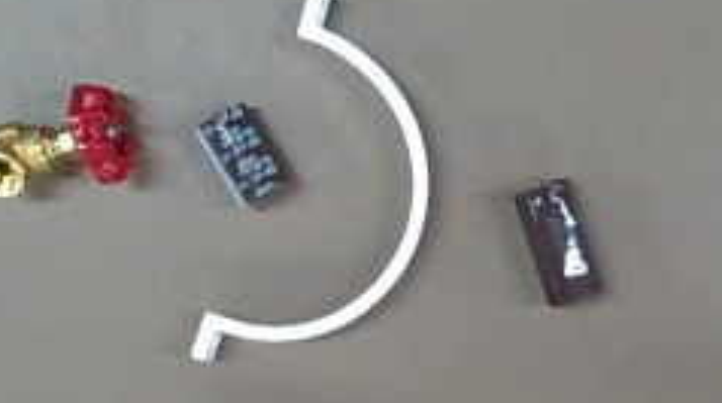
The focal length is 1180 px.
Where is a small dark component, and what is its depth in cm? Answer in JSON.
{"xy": [562, 259], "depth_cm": 59.5}
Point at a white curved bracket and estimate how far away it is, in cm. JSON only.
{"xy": [313, 16], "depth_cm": 58.3}
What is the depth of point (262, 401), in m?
0.634
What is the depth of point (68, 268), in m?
0.626
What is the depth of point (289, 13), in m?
0.602
